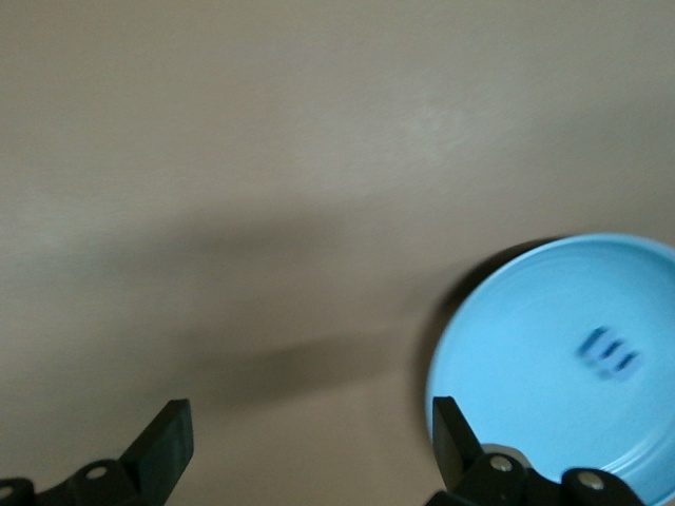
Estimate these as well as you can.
Along the gripper's pointing direction, the blue plate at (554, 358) lies ahead of the fingertips by 101 mm.
The arm's lateral step to align the jaws with the blue plate is 153 mm to the right.
